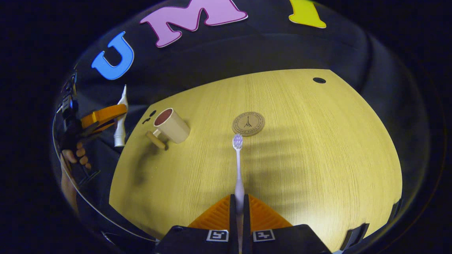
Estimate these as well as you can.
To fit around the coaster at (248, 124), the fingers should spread 92mm.
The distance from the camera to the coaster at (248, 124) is 353mm.
